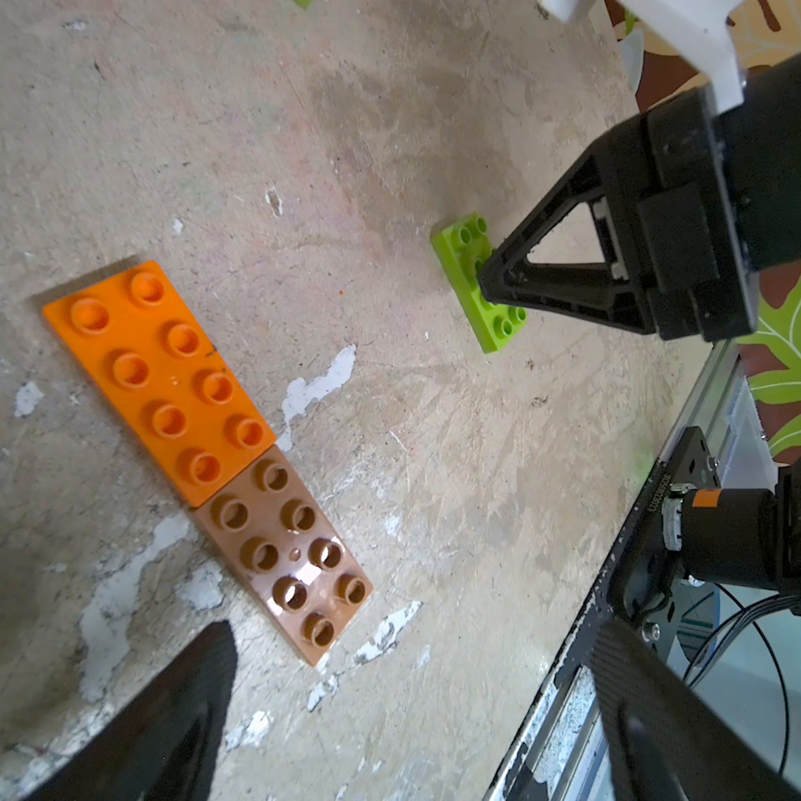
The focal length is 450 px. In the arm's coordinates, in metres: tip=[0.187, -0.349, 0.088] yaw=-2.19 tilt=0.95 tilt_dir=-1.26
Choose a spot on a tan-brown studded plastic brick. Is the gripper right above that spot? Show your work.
Tan-brown studded plastic brick: at (291, 561)
Spot straight below the gripper: (292, 602)
Offset right in the image: about 0.000 m
Offset up in the image: about 0.011 m
Image right, in the arm's axes = (cos(yaw), sin(yaw)) = (cos(-2.19), sin(-2.19)) = (-0.580, -0.814)
Image up, in the arm's axes = (-sin(yaw), cos(yaw)) = (0.814, -0.580)
Move = offset right * image right + offset up * image up = 0.000 * (-0.580, -0.814) + 0.011 * (0.814, -0.580) = (0.009, -0.006) m
New position = tip + move = (0.187, -0.349) + (0.009, -0.006) = (0.196, -0.355) m
Length of the move = sqrt(0.009^2 + (-0.006)^2) = 0.011 m
Lined up (within 0.02 m)? 0.011 < 0.02, so yes
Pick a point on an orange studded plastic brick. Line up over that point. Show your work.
Orange studded plastic brick: at (163, 378)
Spot straight below the gripper: (292, 602)
Offset right in the image: about -0.044 m
Offset up in the image: about 0.061 m
Image right, in the arm's axes = (cos(yaw), sin(yaw)) = (cos(-2.19), sin(-2.19)) = (-0.580, -0.814)
Image up, in the arm's axes = (-sin(yaw), cos(yaw)) = (0.814, -0.580)
Move = offset right * image right + offset up * image up = -0.044 * (-0.580, -0.814) + 0.061 * (0.814, -0.580) = (0.075, 0.000) m
New position = tip + move = (0.187, -0.349) + (0.075, 0.000) = (0.262, -0.349) m
Length of the move = sqrt(0.075^2 + 0.000^2) = 0.075 m
Lined up to begin with (within 0.02 m)? 0.075 >= 0.02, so no
